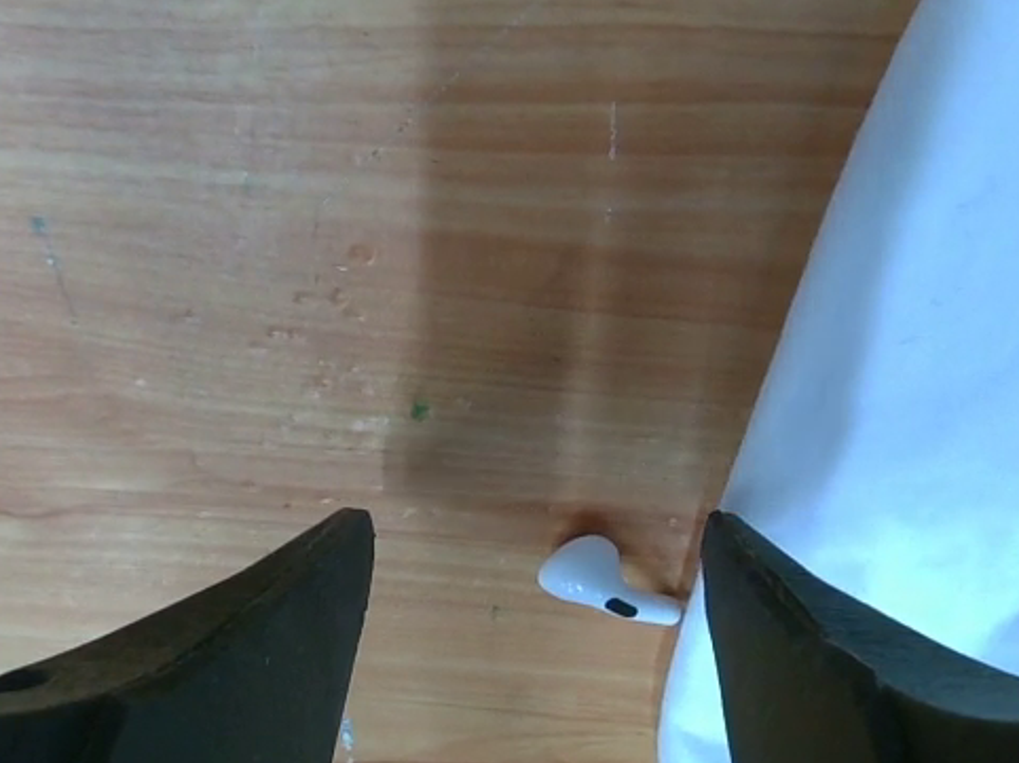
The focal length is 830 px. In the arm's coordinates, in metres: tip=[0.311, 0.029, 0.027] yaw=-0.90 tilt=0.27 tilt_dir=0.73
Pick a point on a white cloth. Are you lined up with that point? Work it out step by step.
White cloth: at (996, 442)
Spot straight below the gripper: (538, 489)
Offset right in the image ≈ 0.081 m
Offset up in the image ≈ 0.018 m
Image right, in the arm's axes = (cos(yaw), sin(yaw)) = (cos(-0.90), sin(-0.90)) = (0.622, -0.783)
Image up, in the arm's axes = (-sin(yaw), cos(yaw)) = (0.783, 0.622)
Move = offset right × image right + offset up × image up = 0.081 × (0.622, -0.783) + 0.018 × (0.783, 0.622) = (0.064, -0.052) m
Goal = tip + move = (0.311, 0.029) + (0.064, -0.052) = (0.375, -0.023) m
Distance to move = √(0.064² + (-0.052)²) = 0.082 m
Lined up (within 0.02 m)? 0.082 ≥ 0.02, so no
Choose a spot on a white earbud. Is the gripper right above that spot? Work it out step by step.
White earbud: at (580, 573)
Spot straight below the gripper: (538, 489)
Offset right in the image ≈ 0.008 m
Offset up in the image ≈ -0.013 m
Image right, in the arm's axes = (cos(yaw), sin(yaw)) = (cos(-0.90), sin(-0.90)) = (0.622, -0.783)
Image up, in the arm's axes = (-sin(yaw), cos(yaw)) = (0.783, 0.622)
Move = offset right × image right + offset up × image up = 0.008 × (0.622, -0.783) + (-0.013) × (0.783, 0.622) = (-0.005, -0.014) m
Goal = tip + move = (0.311, 0.029) + (-0.005, -0.014) = (0.306, 0.015) m
Distance to move = √((-0.005)² + (-0.014)²) = 0.015 m
Lined up (within 0.02 m)? 0.015 < 0.02, so yes
